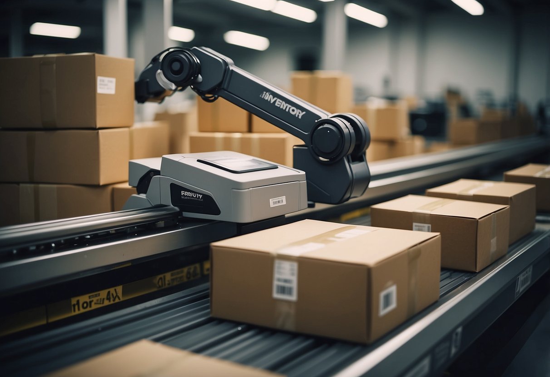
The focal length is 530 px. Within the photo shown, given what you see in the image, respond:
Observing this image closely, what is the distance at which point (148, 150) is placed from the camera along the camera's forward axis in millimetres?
2627

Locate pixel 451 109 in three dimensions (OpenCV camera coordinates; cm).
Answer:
(375, -167, 1120)

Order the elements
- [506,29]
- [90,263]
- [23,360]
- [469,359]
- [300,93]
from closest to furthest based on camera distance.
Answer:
[23,360], [90,263], [469,359], [300,93], [506,29]

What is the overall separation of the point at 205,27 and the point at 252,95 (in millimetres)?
13037

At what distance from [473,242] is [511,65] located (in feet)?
38.0

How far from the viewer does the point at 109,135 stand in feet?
7.37

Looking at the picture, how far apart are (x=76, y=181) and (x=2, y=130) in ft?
1.46

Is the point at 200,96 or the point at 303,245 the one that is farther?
the point at 200,96

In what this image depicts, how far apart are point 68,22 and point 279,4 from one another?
196 inches

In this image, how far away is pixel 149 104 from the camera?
695 cm

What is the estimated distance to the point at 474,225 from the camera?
1.71m

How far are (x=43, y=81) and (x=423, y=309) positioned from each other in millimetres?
1790

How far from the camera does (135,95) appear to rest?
7.98ft

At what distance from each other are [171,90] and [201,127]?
79 centimetres

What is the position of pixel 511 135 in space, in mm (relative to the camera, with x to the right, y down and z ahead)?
(3409, -766, 7604)

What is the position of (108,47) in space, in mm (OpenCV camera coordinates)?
(-1793, -1521, 5680)

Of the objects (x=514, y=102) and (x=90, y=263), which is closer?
(x=90, y=263)

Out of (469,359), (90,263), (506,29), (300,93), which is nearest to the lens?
(90,263)

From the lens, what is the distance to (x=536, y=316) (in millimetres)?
2566

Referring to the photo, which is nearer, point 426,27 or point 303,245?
point 303,245

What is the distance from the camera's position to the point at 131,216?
161 centimetres

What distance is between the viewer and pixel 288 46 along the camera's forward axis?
14.6 metres

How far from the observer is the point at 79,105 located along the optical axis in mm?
2209
